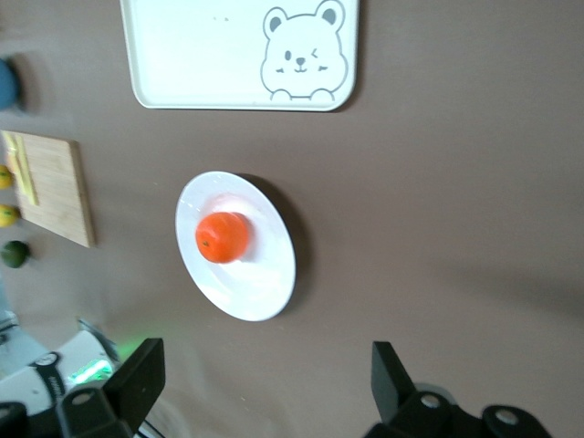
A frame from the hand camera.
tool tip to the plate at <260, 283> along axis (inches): 14.0
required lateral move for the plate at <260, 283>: left
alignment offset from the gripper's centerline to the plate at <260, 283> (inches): 1.4 to the left, then 3.0 down
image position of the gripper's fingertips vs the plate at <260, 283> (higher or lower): lower
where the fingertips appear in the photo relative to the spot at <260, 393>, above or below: above
